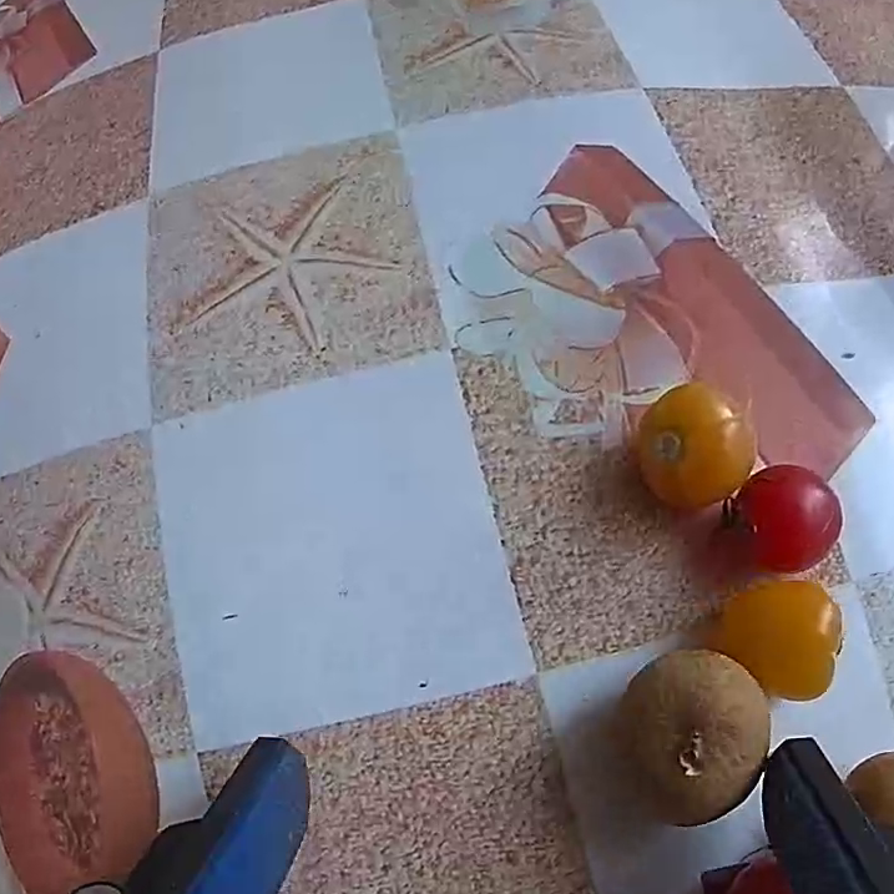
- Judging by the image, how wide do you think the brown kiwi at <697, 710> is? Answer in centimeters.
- approximately 2.3cm
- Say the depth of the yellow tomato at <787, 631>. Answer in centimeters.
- approximately 12.0cm
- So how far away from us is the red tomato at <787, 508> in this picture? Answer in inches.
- approximately 5.0in
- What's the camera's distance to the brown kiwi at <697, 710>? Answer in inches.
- approximately 4.5in
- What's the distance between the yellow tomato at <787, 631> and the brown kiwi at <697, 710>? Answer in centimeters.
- approximately 2.1cm
